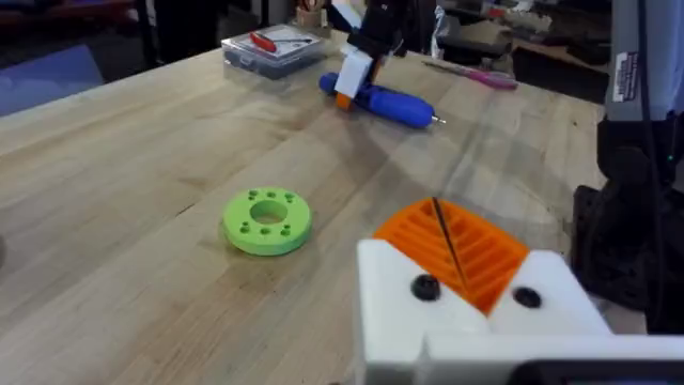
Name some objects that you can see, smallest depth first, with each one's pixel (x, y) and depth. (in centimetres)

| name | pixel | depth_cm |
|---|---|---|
| green round disc | [264, 220] | 41.2 |
| clear plastic box | [239, 51] | 72.1 |
| pink scissors | [495, 80] | 83.0 |

